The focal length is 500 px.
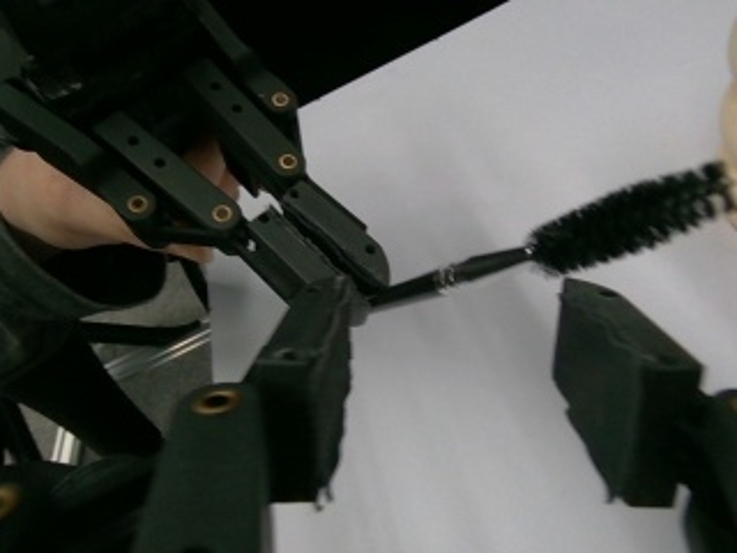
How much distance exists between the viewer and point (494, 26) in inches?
17.33

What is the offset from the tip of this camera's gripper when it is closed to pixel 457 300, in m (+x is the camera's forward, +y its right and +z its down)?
(0.158, 0.031, 0.007)

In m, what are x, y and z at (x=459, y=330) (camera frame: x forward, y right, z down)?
(0.258, 0.048, 0.028)

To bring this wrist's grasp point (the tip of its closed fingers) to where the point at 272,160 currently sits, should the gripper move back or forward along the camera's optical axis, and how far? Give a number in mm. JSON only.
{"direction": "forward", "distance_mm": 45}

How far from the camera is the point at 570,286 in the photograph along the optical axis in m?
0.098

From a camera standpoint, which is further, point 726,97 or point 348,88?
point 348,88

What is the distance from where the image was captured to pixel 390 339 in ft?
0.896

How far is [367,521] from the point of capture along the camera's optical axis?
22.0 cm

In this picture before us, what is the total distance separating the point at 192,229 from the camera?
149 millimetres

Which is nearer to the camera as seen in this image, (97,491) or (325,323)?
(97,491)

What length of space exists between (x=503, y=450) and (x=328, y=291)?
152 millimetres

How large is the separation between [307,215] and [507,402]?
134 mm

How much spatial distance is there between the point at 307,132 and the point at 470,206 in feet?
0.656

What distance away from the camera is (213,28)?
0.168 meters

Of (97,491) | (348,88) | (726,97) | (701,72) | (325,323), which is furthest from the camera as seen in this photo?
(348,88)

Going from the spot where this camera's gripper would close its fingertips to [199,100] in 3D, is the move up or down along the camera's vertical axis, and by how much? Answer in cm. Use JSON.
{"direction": "up", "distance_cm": 6.3}

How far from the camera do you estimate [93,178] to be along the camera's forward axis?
0.482ft

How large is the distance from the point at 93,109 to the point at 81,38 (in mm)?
21

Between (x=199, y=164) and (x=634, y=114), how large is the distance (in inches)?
10.26

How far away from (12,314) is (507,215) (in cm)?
27.7

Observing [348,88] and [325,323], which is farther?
[348,88]

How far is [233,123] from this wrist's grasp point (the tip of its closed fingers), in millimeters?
94

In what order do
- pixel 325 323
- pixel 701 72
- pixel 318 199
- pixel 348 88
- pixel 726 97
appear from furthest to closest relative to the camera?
pixel 348 88 > pixel 701 72 > pixel 726 97 > pixel 318 199 > pixel 325 323

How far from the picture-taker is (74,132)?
0.149 m

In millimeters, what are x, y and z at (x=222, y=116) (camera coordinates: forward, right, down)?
(161, -46, -50)

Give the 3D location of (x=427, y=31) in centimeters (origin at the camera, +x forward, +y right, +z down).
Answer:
(50.2, 6.0, -24.9)

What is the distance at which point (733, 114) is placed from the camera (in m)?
0.195
